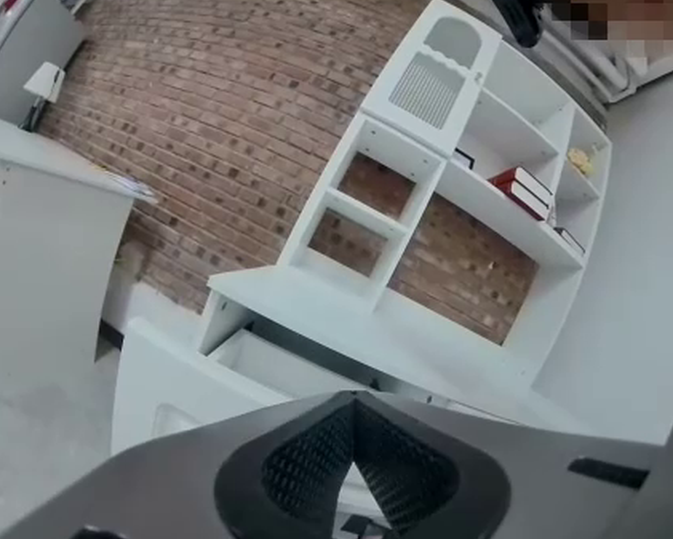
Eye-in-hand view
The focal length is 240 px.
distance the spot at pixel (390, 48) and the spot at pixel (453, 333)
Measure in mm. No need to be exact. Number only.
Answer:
1337
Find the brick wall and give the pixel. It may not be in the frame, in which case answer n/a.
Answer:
(223, 69)
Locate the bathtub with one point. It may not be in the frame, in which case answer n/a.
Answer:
n/a
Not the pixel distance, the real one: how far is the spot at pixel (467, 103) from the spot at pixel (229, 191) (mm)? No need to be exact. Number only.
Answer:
939
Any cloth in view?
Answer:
Nope.
